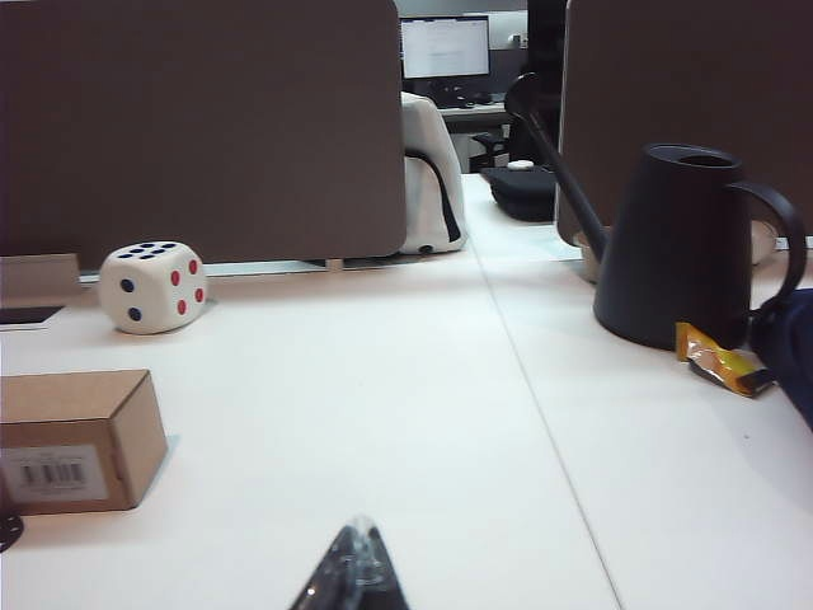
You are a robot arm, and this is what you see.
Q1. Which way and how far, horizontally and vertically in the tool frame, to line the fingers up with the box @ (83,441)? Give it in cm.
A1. left by 19.4 cm, down by 17.1 cm

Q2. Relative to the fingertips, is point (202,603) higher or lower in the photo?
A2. lower

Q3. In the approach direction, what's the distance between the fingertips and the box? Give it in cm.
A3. 18.8 cm

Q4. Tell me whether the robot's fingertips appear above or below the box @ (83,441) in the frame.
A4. below

